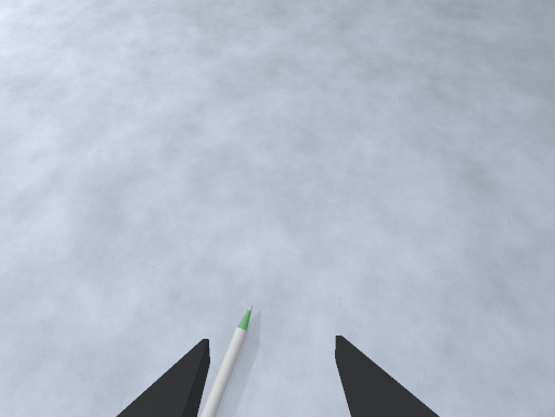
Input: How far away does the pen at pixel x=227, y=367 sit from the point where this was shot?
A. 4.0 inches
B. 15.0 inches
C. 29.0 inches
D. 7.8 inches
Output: D.
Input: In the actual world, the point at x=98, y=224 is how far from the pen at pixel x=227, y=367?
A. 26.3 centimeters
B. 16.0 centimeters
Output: B.
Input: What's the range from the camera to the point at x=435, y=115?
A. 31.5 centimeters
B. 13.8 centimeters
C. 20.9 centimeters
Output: A.
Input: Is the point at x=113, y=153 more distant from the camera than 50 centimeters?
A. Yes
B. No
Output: B.
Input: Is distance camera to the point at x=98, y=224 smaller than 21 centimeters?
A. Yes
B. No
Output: B.
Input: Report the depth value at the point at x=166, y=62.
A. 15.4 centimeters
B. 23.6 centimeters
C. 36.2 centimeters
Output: C.
